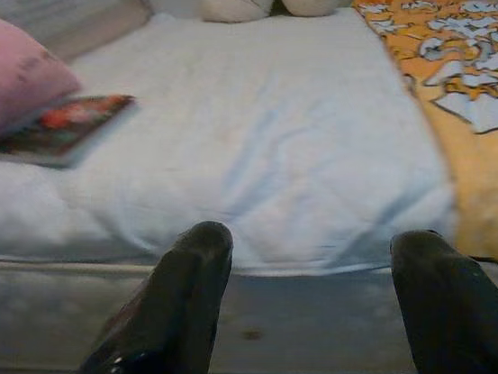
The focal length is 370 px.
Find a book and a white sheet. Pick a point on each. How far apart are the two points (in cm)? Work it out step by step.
Book: at (55, 139), depth ≈ 52.2 cm
White sheet: at (276, 129), depth ≈ 53.0 cm
Offset across the image ≈ 31.8 cm
Depth offset = 53.0 - 52.2 = 0.8 cm
Straight-line distance = sqrt(offset across the image^2 + depth offset^2) = sqrt(31.8^2 + 0.8^2) = 31.8 cm
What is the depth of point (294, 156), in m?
0.47
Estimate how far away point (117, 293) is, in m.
0.47
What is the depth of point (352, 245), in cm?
40.6
